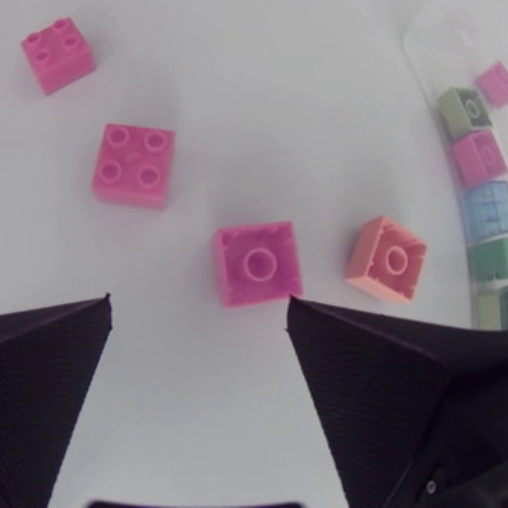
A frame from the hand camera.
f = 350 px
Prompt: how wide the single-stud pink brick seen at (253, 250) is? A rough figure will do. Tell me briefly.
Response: 35 mm, roughly.

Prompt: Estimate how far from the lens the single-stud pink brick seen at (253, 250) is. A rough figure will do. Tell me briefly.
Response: It's 139 mm away.

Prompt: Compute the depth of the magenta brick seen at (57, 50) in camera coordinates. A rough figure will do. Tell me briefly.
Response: Looks like 151 mm.

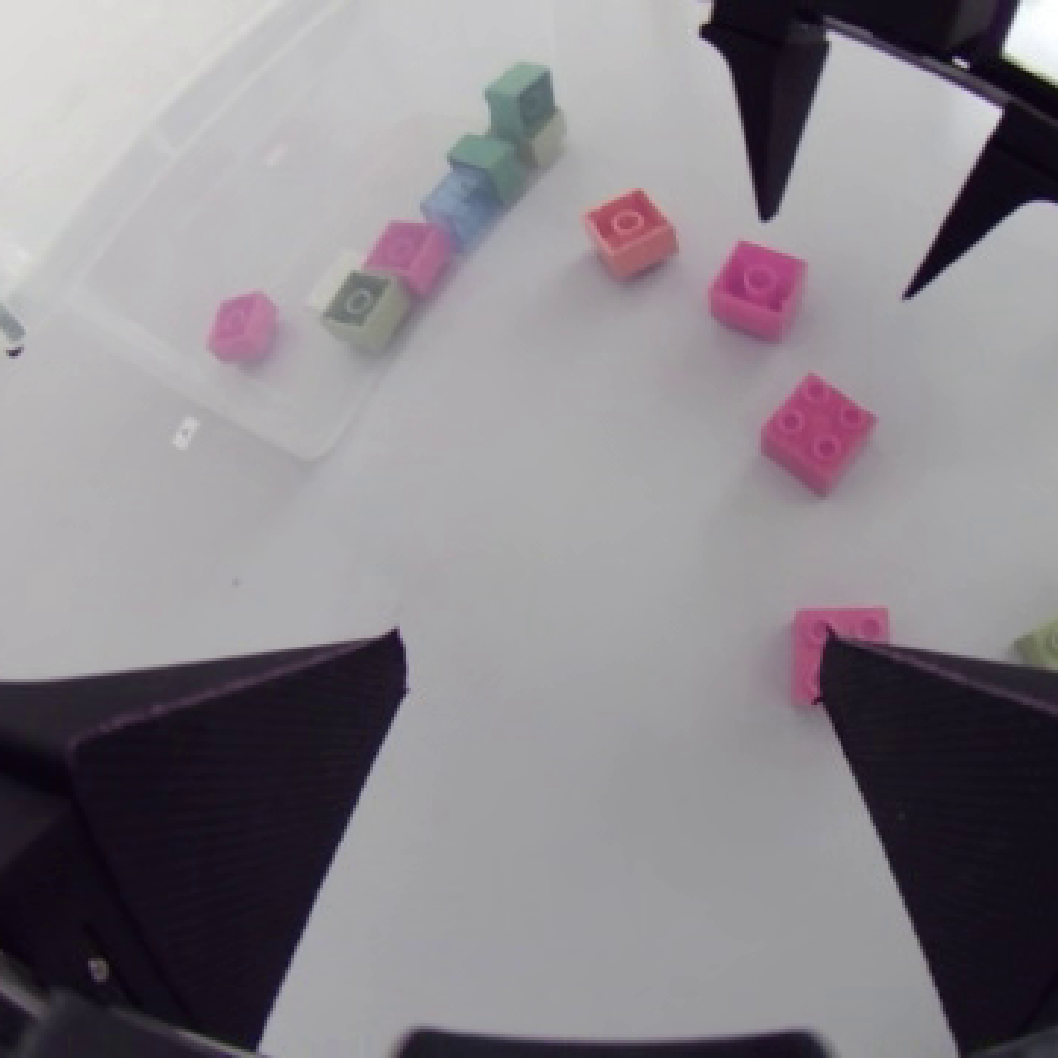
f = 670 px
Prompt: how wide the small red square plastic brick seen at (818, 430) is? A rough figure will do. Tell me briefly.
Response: 33 mm, roughly.

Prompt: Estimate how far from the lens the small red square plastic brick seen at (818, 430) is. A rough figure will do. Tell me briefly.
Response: It's 231 mm away.

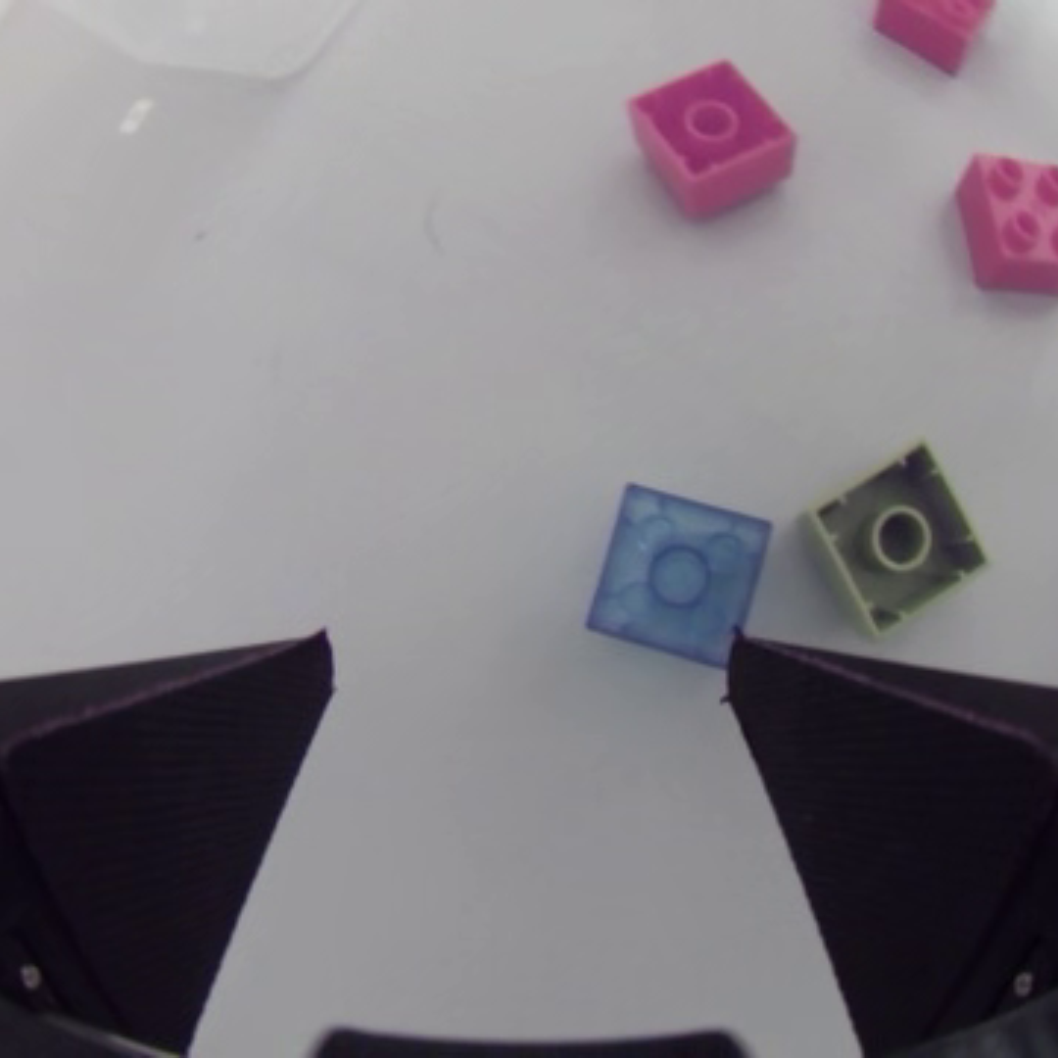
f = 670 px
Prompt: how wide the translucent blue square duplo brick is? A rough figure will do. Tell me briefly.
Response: 30 mm, roughly.

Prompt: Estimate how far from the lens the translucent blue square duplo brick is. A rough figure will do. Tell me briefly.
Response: It's 131 mm away.

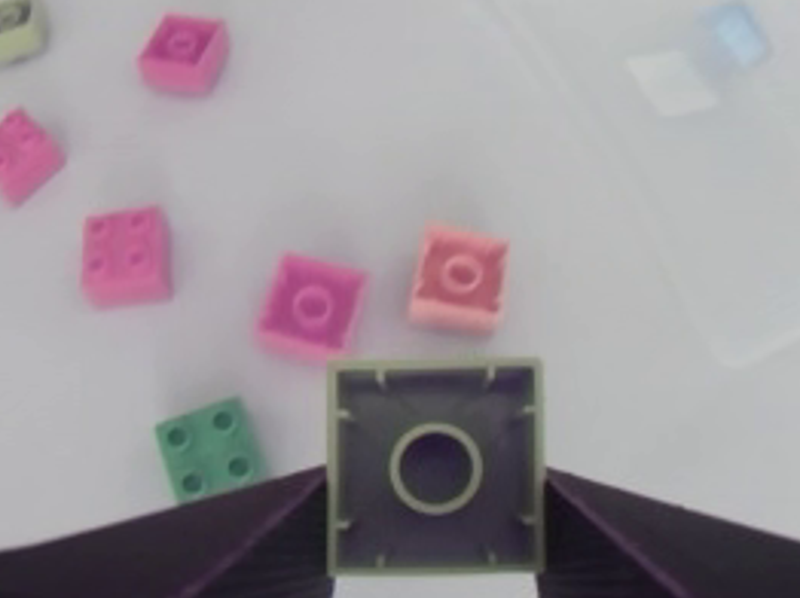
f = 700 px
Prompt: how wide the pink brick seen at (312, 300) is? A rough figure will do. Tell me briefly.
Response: 32 mm, roughly.

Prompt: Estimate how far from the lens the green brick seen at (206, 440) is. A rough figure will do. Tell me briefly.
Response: It's 210 mm away.

